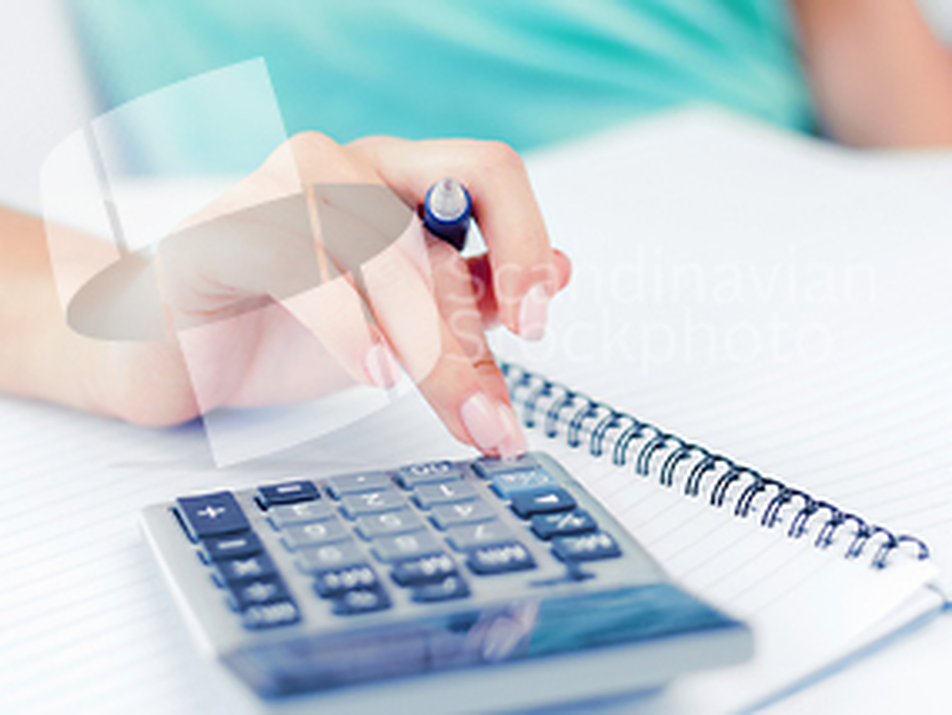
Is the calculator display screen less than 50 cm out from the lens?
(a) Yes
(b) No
(a)
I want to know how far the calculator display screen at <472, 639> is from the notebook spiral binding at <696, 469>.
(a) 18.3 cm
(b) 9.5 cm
(b)
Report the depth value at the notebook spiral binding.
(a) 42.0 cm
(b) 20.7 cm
(a)
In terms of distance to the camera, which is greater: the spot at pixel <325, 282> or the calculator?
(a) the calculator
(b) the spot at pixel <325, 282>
(b)
